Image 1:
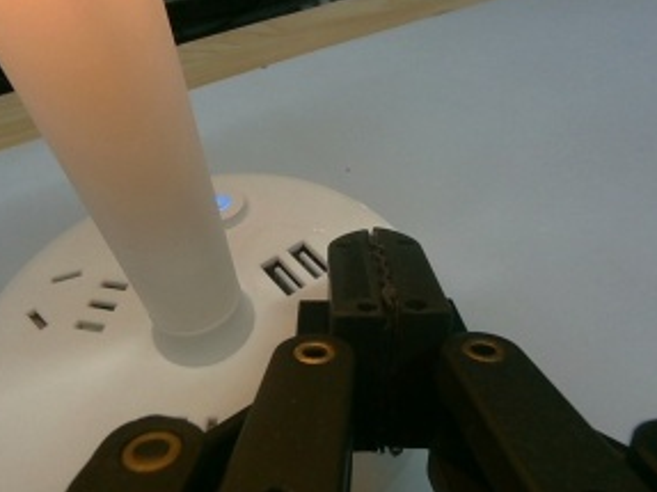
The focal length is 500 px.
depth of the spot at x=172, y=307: 101 mm
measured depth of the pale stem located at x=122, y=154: 73 mm
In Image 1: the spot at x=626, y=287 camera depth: 159 mm
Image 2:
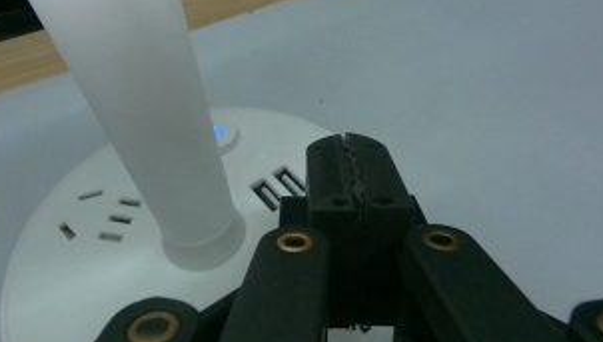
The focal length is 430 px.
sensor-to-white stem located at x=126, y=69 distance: 74 mm
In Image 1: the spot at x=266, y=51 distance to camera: 309 mm
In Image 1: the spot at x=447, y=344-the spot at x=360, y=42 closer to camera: the spot at x=447, y=344
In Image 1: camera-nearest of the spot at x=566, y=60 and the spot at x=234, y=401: the spot at x=234, y=401
